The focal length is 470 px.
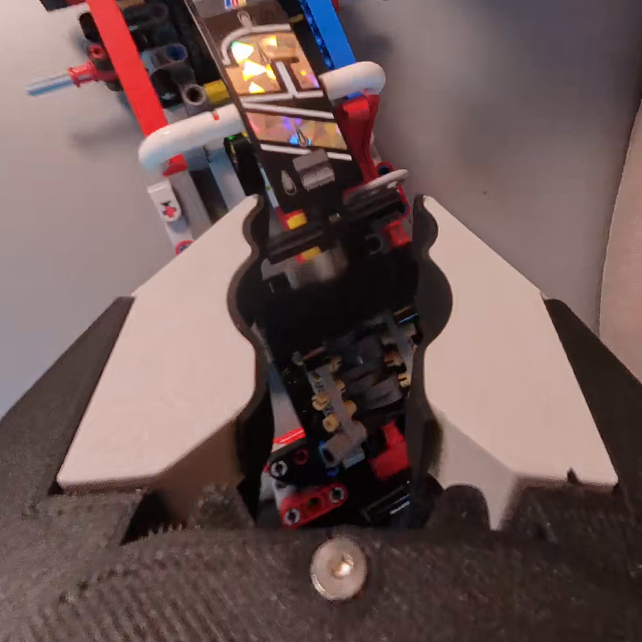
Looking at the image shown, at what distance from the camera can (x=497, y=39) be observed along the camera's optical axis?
20.1 centimetres

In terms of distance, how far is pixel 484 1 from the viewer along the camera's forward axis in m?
0.199

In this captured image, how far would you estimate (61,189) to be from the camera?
178 millimetres

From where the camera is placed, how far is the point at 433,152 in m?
0.200

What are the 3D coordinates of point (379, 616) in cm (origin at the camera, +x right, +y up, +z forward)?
(0.6, -2.8, 5.2)

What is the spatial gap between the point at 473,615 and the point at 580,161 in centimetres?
22.1

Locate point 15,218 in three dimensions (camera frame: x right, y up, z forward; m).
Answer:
(-0.112, 0.041, 0.177)

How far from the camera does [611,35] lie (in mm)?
210

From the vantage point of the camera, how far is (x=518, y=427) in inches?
2.81

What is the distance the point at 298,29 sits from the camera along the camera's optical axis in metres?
0.146

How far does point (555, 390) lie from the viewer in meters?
0.076

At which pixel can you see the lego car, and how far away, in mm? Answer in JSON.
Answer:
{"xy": [205, 22], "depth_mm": 121}
